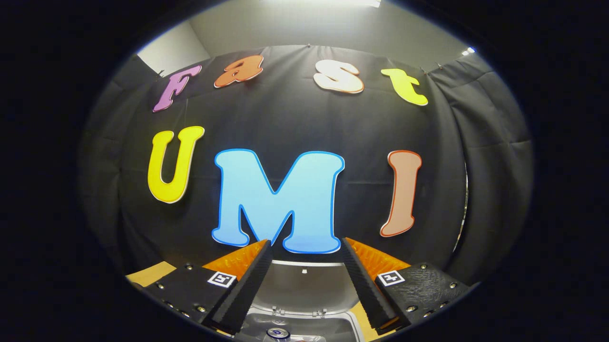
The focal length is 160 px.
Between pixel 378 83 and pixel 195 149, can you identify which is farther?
pixel 378 83

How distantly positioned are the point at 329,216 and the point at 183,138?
0.54 metres

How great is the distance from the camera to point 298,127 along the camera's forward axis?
0.40 meters

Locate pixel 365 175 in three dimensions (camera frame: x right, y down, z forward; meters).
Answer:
(0.160, 0.002, 0.389)

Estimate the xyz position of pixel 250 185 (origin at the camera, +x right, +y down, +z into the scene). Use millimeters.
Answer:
(-139, 30, 360)

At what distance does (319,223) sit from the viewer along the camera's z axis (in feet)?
1.18

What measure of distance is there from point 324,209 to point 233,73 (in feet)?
2.17

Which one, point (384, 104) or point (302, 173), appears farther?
point (384, 104)

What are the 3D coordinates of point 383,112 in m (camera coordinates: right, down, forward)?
(0.256, -0.234, 0.419)

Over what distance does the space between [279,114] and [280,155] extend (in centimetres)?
14.4

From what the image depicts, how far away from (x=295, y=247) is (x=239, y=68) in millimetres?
761

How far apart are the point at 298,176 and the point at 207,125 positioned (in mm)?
353

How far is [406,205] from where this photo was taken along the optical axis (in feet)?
1.29

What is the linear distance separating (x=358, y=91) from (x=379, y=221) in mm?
481

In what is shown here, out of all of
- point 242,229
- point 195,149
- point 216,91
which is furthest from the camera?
point 216,91

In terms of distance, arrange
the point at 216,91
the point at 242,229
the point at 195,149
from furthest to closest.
the point at 216,91
the point at 195,149
the point at 242,229

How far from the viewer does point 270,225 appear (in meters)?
0.35

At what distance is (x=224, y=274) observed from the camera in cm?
6.6

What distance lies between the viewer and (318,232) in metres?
0.35

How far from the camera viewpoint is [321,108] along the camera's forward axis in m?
0.41

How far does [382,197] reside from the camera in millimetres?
388

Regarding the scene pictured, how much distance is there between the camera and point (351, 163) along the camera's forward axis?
0.39 m

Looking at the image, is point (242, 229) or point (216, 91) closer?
point (242, 229)
